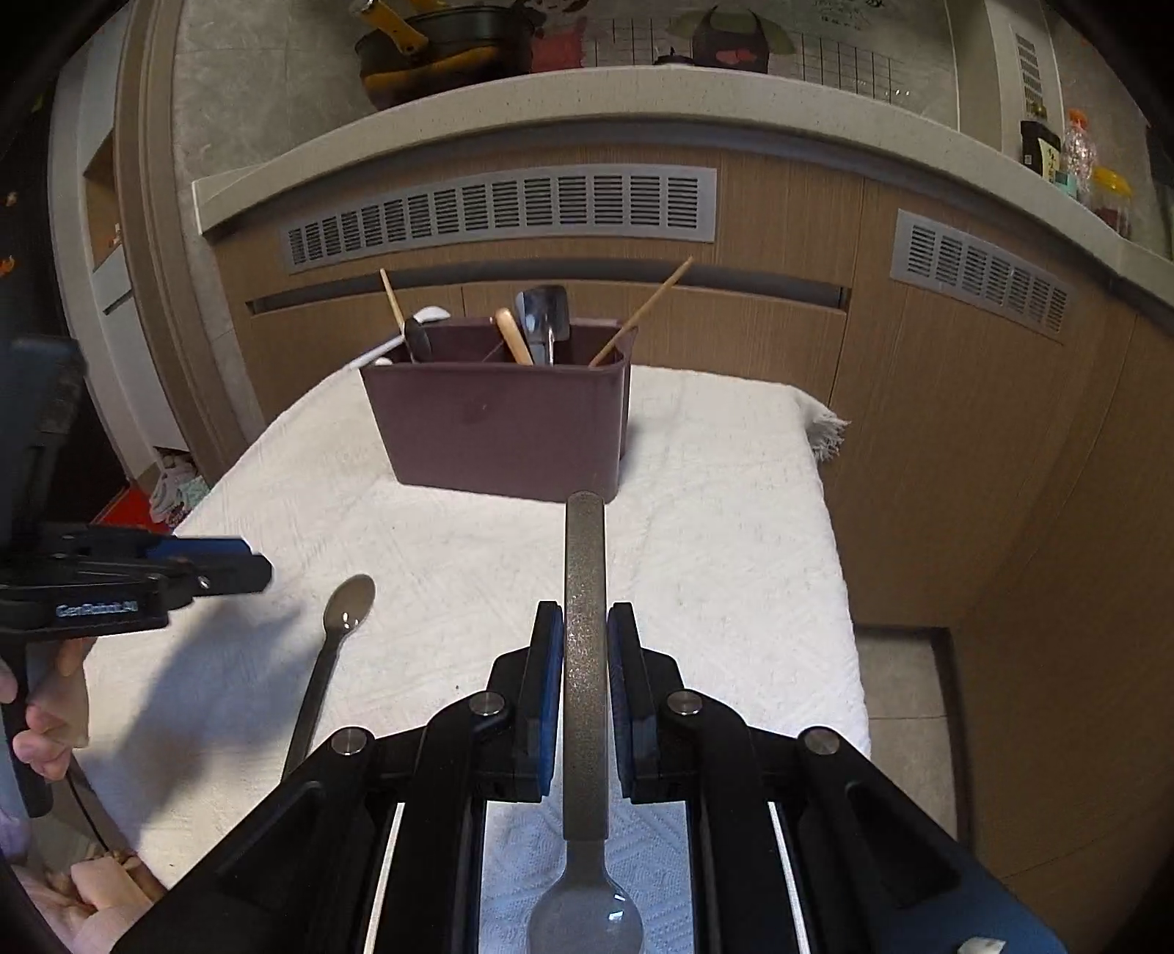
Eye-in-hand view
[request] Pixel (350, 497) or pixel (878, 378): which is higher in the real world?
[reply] It's pixel (878, 378).
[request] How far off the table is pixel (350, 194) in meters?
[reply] Its height is 0.236 m.
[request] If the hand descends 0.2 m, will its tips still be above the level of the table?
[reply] nope
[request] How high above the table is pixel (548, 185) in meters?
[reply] It's 0.204 m up.
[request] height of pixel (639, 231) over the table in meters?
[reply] It's 0.152 m up.
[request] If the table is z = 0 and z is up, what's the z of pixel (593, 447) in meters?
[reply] It's 0.049 m up.
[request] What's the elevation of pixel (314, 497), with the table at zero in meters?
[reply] It's 0.000 m up.
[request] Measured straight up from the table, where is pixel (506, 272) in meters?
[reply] It's 0.102 m up.
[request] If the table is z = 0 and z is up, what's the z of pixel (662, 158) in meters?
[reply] It's 0.234 m up.
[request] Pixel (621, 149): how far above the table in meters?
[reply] It's 0.243 m up.
